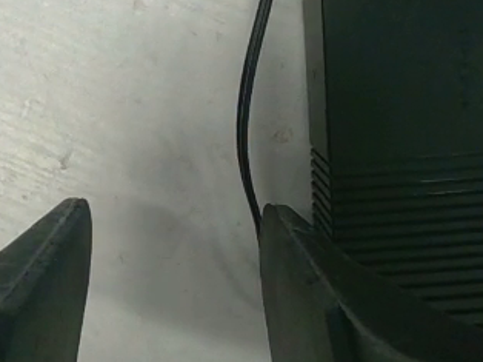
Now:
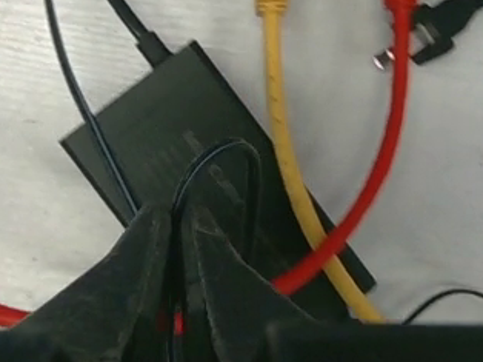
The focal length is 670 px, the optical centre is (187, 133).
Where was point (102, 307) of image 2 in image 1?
on the gripper
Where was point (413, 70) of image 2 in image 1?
out of view
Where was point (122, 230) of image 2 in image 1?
on the gripper
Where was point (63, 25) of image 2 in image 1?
out of view
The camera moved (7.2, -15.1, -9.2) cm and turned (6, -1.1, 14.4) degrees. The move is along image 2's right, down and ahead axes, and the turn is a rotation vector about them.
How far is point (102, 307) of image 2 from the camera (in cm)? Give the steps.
In image 1: it moves with the camera, so can't triangulate
Depth by eye ~ 8.6 cm
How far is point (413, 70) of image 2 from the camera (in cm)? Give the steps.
In image 1: out of view, so can't triangulate
Depth by eye ~ 25.7 cm
